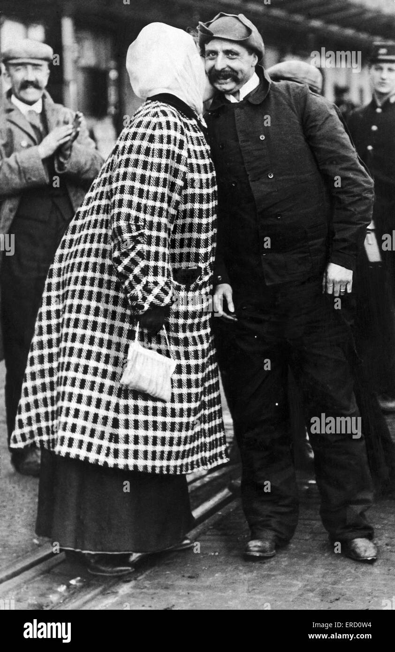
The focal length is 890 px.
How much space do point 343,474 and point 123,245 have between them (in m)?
1.36

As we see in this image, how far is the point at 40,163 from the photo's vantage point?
14.7 feet

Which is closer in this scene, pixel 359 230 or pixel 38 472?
pixel 359 230

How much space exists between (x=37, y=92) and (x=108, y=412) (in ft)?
6.19

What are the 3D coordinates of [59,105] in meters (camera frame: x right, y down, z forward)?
(-0.70, -1.12, 4.53)

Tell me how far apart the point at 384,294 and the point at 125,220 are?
5.24ft

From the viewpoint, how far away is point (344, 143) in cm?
357

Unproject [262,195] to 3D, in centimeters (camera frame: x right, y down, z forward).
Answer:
(26, -53, 360)

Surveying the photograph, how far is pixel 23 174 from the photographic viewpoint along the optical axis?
4488mm

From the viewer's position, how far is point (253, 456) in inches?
151

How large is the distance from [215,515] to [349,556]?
78cm

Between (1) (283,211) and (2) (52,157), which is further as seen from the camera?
(2) (52,157)

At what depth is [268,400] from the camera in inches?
150

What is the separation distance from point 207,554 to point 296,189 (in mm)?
1603

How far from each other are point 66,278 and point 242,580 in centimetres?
140

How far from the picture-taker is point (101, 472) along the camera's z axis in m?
3.52

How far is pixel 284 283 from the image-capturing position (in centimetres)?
367

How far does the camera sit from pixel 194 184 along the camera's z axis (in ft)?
11.3

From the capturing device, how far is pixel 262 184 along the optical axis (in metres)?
3.60

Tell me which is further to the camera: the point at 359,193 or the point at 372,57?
the point at 372,57

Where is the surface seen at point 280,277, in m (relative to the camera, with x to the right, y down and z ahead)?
(0.34, -0.20, 3.66)
